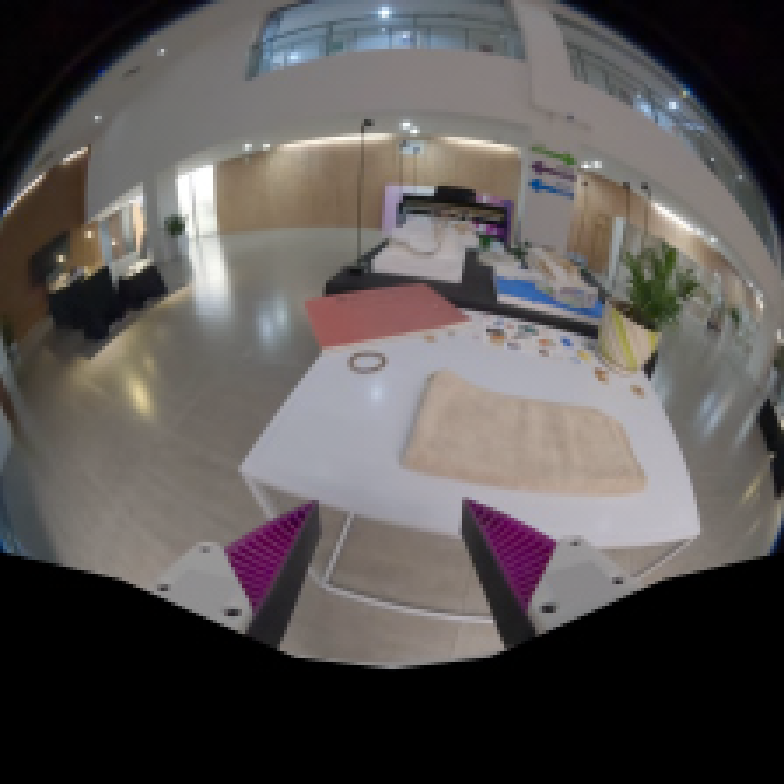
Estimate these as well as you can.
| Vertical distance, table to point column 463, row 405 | 2.5 cm |
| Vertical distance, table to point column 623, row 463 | 2.5 cm |
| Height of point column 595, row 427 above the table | 2.4 cm |
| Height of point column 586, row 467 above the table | 2.3 cm |
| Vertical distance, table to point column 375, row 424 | 0.0 cm |
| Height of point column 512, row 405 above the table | 2.3 cm |
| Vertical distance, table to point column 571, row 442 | 2.2 cm |
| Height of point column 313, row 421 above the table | 0.0 cm |
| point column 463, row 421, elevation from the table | 2.4 cm |
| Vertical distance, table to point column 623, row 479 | 2.5 cm |
